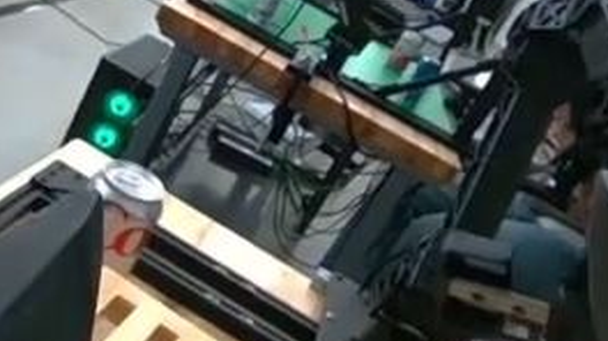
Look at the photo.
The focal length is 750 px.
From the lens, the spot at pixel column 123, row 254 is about 23.9 inches away.
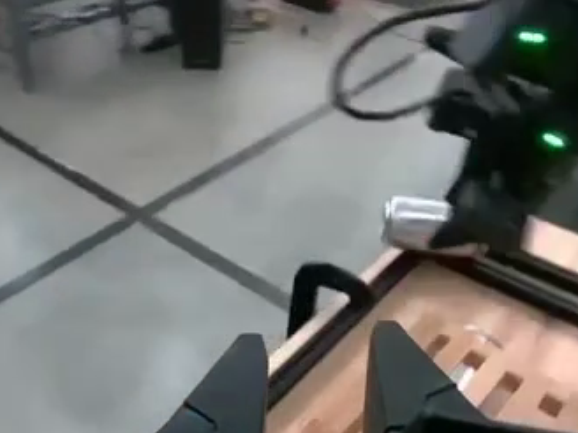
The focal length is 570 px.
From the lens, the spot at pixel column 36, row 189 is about 92.0 inches away.
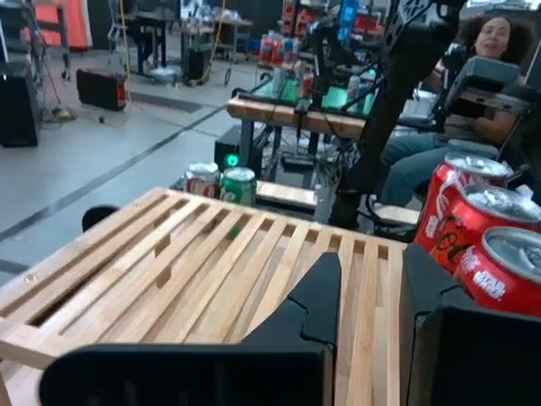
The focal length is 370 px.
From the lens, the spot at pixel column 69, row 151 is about 125.7 inches away.
